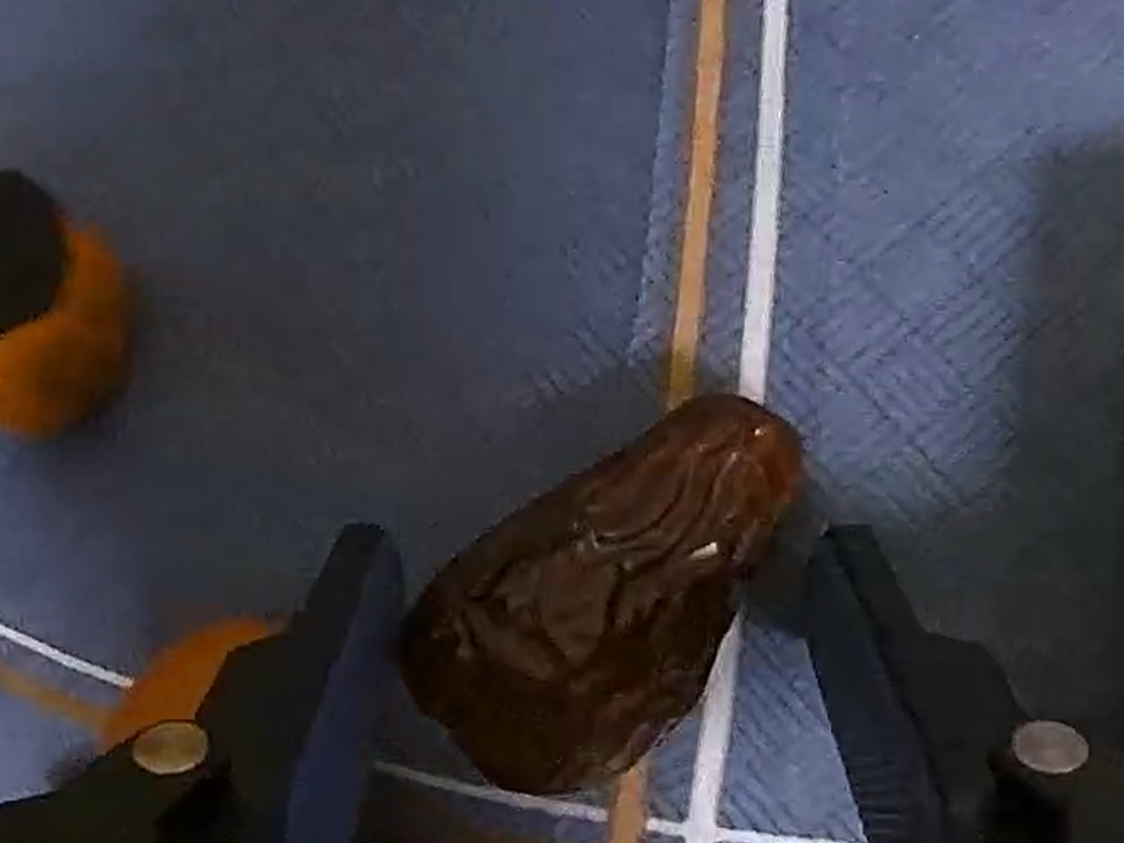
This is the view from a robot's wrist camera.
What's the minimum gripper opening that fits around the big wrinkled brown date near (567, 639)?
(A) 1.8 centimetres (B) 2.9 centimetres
B
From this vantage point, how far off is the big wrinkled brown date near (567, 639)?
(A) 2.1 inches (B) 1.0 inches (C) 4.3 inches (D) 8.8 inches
C
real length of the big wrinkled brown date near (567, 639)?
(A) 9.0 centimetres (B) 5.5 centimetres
B
